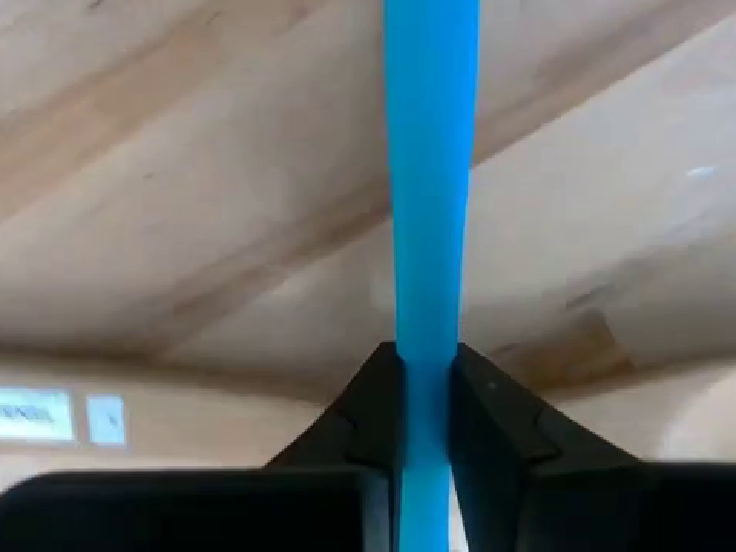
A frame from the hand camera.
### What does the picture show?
A black gripper with a long blue strip-like object between its fingers, in front of a light wooden surface.

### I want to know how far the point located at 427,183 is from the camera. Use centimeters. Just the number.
8.7

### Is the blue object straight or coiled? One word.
Straight

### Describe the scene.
A long, flat, bright blue object runs down the middle of the view between two black gripper fingers. Behind it is a pale wooden surface with darker grain streaks. Two small whitish labels are on a wooden edge at the lower left.

